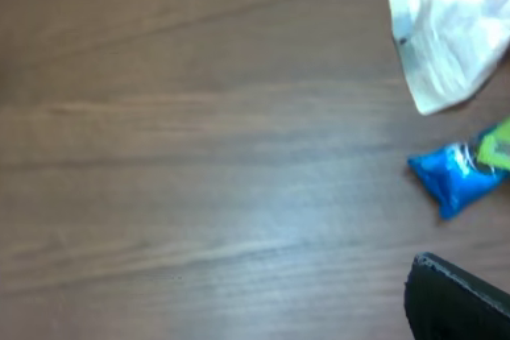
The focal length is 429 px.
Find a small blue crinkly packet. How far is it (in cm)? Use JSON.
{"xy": [455, 175], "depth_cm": 35.8}
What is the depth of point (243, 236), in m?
0.41
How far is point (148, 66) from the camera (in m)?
0.51
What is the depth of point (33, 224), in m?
0.47
